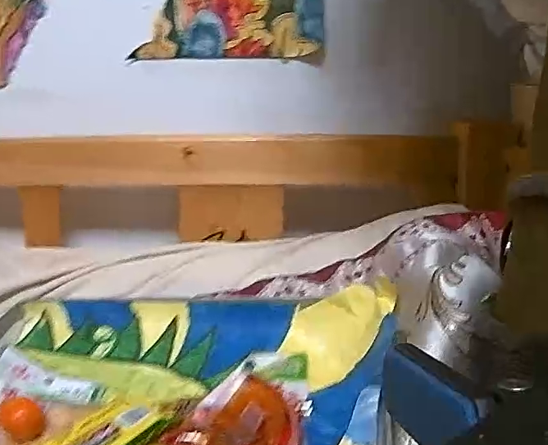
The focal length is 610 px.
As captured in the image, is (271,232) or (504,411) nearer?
(504,411)

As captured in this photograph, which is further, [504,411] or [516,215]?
[516,215]

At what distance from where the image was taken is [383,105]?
74.1cm

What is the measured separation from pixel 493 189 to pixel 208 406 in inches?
17.55

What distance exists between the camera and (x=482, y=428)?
80 millimetres

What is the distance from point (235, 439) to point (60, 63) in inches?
21.38

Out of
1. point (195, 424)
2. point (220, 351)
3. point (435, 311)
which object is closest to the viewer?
point (195, 424)

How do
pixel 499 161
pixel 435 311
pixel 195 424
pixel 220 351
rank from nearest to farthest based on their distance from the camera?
1. pixel 195 424
2. pixel 435 311
3. pixel 220 351
4. pixel 499 161

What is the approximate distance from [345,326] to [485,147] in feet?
0.991

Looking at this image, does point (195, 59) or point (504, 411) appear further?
point (195, 59)

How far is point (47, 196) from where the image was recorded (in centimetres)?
68.4

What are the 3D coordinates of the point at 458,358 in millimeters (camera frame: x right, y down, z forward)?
(128, 92, 401)

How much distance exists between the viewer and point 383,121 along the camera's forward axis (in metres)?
0.746

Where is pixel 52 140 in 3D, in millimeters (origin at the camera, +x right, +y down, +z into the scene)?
(-253, -94, 668)

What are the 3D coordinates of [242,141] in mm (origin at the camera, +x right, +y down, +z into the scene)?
(-35, -90, 678)

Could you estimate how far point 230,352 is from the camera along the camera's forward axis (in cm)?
51.1

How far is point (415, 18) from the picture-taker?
717 millimetres

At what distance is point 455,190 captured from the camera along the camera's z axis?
0.703 m

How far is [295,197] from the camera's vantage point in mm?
707

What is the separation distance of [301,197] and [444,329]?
32.6 centimetres

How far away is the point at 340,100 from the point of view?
0.739 meters

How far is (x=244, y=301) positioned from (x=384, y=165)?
0.257 meters

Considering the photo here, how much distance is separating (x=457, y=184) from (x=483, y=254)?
23.0 centimetres
